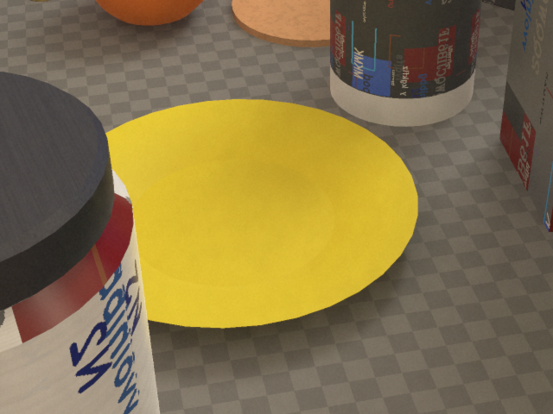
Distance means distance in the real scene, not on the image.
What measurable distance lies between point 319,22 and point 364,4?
104 millimetres

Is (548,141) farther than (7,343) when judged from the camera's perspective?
Yes

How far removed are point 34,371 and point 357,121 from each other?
0.314 meters

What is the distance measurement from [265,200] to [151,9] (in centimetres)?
15.3

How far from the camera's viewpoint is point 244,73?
54.6 centimetres

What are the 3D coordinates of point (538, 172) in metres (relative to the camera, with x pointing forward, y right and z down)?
(0.445, 0.106, -0.014)

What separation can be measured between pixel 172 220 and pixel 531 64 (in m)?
0.157

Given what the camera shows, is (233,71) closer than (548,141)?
No

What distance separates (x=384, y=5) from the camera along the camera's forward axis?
0.470 meters

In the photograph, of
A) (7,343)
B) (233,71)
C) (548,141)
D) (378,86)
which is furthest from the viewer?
(233,71)

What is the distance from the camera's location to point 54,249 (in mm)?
210

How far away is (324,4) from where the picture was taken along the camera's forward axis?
1.948ft

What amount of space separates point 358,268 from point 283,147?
3.59 inches

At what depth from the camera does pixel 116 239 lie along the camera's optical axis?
231 millimetres

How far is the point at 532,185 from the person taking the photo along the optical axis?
45.4 centimetres

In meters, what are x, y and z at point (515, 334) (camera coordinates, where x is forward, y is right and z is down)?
(0.396, 0.086, 0.046)

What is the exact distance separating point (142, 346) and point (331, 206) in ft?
0.693

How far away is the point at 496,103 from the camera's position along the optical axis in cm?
51.9

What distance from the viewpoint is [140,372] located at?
0.251 metres

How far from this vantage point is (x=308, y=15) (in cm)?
58.5

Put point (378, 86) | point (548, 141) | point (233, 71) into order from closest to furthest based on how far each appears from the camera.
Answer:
point (548, 141) < point (378, 86) < point (233, 71)

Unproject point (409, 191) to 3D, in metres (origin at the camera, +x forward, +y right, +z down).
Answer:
(0.442, 0.054, -0.006)

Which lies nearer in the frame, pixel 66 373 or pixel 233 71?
pixel 66 373
